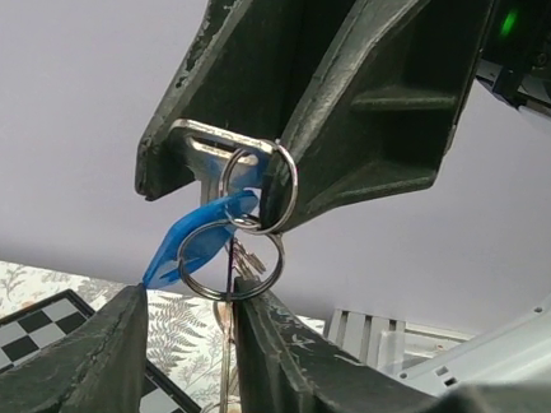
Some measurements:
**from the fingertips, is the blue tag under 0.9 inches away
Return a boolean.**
False

